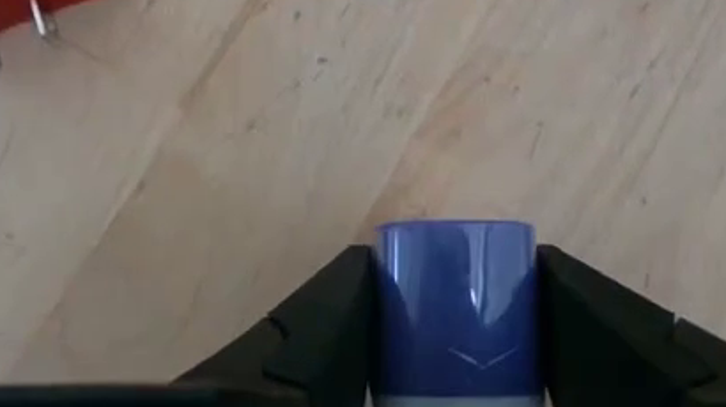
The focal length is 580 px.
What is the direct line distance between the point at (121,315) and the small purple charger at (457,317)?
Looks like 74 mm.

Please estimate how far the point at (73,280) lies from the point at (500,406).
~91 mm

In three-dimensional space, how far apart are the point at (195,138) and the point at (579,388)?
About 92 mm, straight-line.

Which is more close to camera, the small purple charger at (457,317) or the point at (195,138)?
The small purple charger at (457,317) is nearer the lens.

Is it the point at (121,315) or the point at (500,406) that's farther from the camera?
The point at (121,315) is more distant.

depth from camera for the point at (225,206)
Somewhere near 124 mm.

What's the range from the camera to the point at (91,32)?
Around 133 mm.

